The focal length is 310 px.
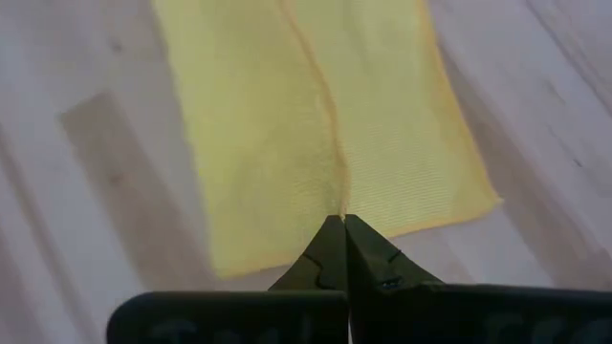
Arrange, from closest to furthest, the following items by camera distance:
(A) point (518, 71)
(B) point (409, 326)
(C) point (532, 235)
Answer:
(B) point (409, 326)
(C) point (532, 235)
(A) point (518, 71)

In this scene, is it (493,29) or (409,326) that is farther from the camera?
(493,29)

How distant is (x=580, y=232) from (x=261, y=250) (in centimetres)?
21.1

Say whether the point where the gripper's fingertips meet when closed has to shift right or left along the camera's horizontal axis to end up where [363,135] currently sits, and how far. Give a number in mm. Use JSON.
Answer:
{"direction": "right", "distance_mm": 27}

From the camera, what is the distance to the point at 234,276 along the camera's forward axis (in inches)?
7.61

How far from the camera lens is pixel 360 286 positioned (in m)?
0.074

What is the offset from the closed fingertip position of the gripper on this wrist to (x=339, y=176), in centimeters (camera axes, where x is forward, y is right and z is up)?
(9.5, 1.1, 1.7)

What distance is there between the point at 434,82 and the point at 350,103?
0.063 m

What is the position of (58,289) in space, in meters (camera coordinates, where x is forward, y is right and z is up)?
(0.190, -0.154, -0.071)

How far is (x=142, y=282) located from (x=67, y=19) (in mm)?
195

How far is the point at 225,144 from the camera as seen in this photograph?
0.680 feet

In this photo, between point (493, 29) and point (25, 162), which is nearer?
point (25, 162)

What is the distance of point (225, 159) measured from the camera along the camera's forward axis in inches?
8.10

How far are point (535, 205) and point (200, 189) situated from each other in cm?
22.3

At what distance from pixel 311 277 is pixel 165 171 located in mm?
171

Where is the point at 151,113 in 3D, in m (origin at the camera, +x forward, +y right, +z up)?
(0.211, -0.107, 0.042)

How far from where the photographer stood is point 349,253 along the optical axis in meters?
0.083

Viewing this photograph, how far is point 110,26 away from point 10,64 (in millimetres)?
72

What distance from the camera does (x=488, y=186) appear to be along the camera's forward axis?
208 mm

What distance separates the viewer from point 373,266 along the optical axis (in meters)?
0.069

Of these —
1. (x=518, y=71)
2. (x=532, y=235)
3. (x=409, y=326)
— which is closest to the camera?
(x=409, y=326)

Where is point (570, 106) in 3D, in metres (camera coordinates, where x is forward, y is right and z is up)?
(0.220, 0.188, 0.048)

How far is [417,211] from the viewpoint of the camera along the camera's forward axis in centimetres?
20.2

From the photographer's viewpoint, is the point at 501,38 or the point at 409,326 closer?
the point at 409,326

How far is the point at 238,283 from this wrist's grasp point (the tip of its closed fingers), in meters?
0.111

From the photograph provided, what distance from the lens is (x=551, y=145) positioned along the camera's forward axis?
214 mm

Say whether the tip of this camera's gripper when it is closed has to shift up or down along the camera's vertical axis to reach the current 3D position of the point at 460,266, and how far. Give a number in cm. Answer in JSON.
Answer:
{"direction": "down", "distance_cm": 4.1}
